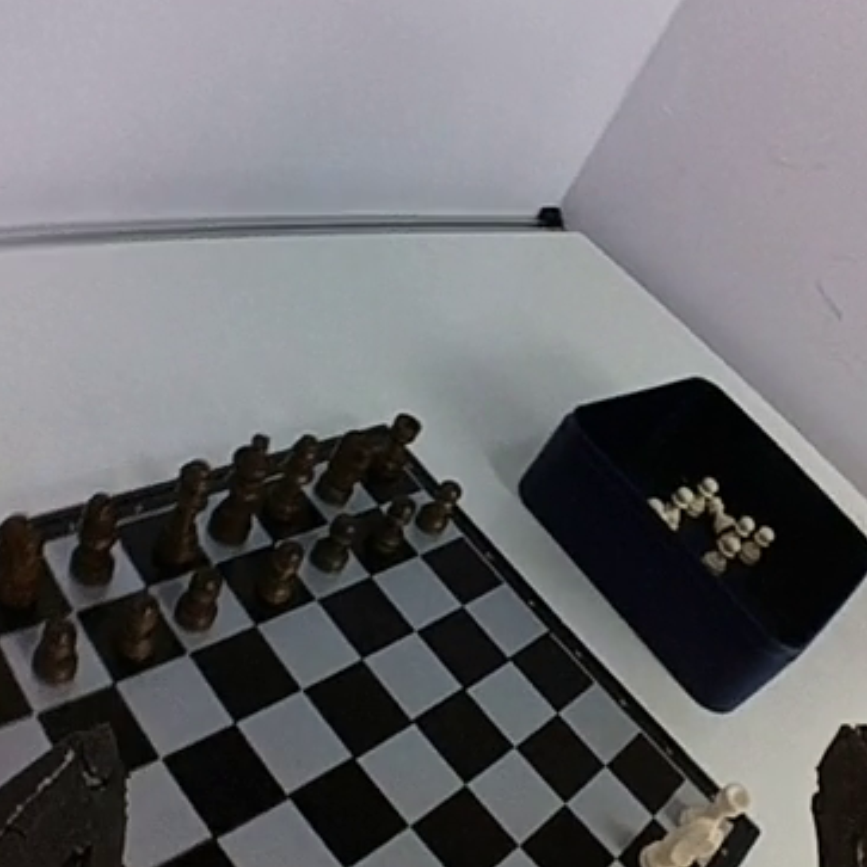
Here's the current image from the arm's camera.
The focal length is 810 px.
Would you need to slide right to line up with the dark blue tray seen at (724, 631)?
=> Yes.
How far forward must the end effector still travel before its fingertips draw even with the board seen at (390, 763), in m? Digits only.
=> 0.127
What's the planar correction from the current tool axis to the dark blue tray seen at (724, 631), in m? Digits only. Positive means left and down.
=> [-0.126, 0.193]
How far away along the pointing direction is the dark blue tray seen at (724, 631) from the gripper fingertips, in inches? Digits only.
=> 9.0
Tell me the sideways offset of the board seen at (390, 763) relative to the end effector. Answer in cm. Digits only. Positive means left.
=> 3.1
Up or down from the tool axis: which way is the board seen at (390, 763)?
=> down
